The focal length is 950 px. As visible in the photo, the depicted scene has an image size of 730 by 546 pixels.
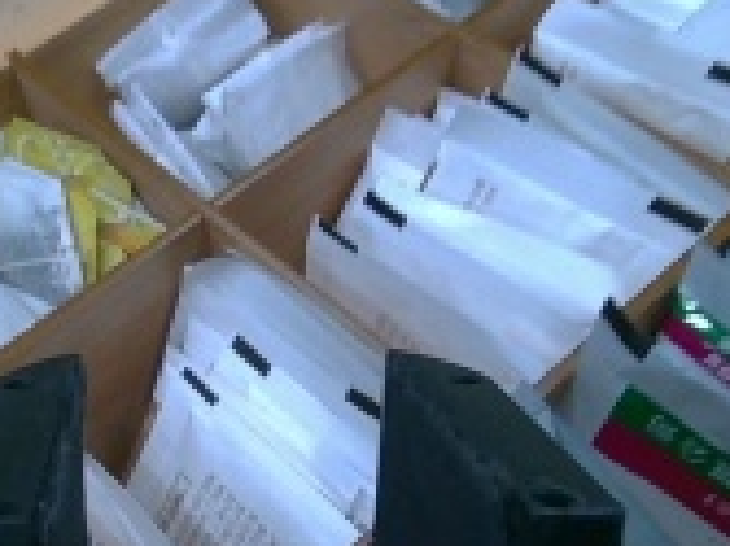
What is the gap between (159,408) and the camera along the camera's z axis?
182mm

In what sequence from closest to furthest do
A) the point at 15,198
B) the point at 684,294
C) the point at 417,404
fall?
the point at 417,404 < the point at 684,294 < the point at 15,198

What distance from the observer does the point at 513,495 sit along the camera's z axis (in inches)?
3.05

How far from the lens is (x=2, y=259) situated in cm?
19.2

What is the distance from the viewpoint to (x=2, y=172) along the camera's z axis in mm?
194

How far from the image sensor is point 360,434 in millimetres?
166

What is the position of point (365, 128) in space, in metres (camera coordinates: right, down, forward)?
(-0.001, -0.030, 0.205)

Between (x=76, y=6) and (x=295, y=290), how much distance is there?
102mm

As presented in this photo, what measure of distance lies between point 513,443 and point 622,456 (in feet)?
0.242

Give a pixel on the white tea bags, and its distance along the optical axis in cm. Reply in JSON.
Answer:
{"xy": [260, 452], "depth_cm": 16.8}

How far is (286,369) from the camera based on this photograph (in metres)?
0.173

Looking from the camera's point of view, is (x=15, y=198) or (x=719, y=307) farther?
(x=15, y=198)

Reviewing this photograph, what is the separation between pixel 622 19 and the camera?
219mm

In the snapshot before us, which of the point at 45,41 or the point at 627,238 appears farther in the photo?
the point at 45,41

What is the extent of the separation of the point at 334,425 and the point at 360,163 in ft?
0.211

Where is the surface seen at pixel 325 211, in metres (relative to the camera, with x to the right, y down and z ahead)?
(-0.009, -0.013, 0.205)

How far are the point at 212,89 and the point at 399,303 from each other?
0.093 meters

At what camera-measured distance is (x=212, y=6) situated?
9.43 inches
